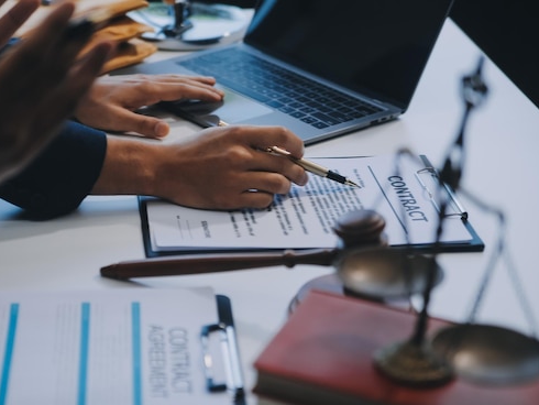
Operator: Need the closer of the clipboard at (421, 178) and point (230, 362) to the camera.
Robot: Of the two, the clipboard at (421, 178) and point (230, 362), the one nearest the camera is point (230, 362).
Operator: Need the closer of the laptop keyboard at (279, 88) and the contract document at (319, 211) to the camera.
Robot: Of the two, the laptop keyboard at (279, 88) and the contract document at (319, 211), the one nearest the camera is the contract document.
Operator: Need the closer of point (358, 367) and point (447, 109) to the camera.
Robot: Of the two, point (358, 367) and point (447, 109), the one nearest the camera is point (358, 367).
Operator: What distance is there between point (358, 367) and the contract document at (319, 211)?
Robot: As the crow flies, point (358, 367) to the contract document at (319, 211) is 1.0 feet.
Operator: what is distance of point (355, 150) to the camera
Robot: Point (355, 150) lies at roughly 4.4 feet from the camera.
